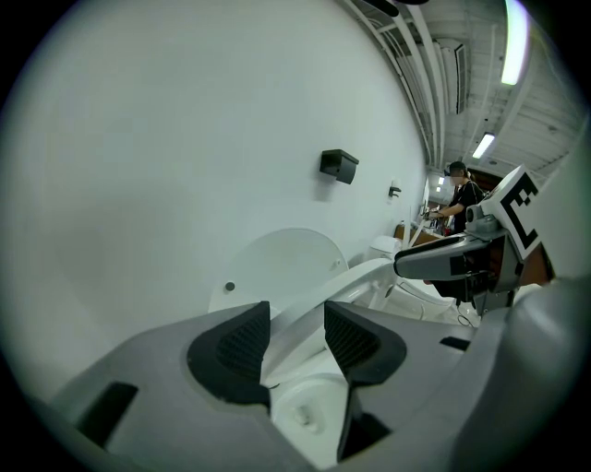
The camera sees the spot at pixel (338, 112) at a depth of 56.5 cm.
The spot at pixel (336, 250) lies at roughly 32.7 cm from the camera.
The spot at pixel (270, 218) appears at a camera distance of 53.9 cm.
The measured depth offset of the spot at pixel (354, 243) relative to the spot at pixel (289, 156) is 58.8 cm.
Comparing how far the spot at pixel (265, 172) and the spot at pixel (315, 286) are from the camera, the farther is the spot at pixel (265, 172).
